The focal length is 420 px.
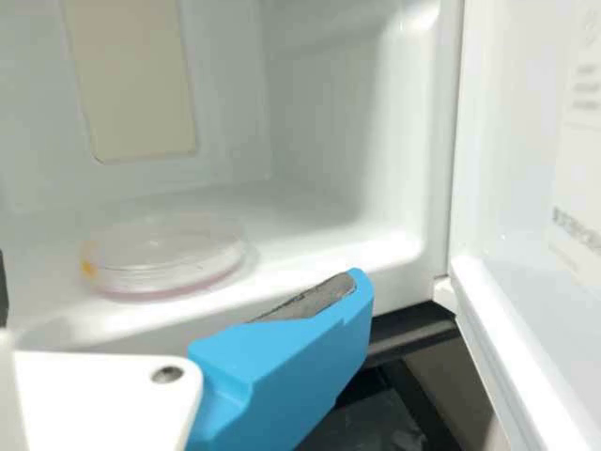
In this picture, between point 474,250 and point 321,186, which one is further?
point 321,186

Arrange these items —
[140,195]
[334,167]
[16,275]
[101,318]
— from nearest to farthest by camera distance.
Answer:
[101,318] < [16,275] < [334,167] < [140,195]

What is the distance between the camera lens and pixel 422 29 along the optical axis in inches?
9.27

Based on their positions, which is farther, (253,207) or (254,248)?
(253,207)

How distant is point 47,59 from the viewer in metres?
0.391

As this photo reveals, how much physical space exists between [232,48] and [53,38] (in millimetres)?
165

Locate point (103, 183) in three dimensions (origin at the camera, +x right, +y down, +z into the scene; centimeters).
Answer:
(-20.5, -4.3, 44.2)

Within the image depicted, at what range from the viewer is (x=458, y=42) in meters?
0.232

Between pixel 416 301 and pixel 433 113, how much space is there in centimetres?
12.0

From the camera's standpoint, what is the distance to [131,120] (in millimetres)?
435

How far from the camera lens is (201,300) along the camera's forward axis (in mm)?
228

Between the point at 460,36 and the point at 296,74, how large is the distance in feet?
0.639

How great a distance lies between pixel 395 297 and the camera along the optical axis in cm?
27.2

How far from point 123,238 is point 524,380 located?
246 millimetres

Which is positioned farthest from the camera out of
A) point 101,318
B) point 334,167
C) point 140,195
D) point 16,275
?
point 140,195

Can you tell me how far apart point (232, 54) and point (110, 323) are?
1.080 feet

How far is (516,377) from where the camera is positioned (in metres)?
0.147

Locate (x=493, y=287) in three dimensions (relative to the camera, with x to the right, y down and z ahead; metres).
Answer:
(0.092, 0.030, 0.202)

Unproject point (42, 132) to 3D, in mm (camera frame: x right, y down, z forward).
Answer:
(-246, -88, 407)

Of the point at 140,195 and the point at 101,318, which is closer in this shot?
the point at 101,318

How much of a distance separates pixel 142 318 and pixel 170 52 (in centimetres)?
31.0

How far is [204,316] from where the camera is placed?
8.75 inches

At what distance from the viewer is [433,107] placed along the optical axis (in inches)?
9.55
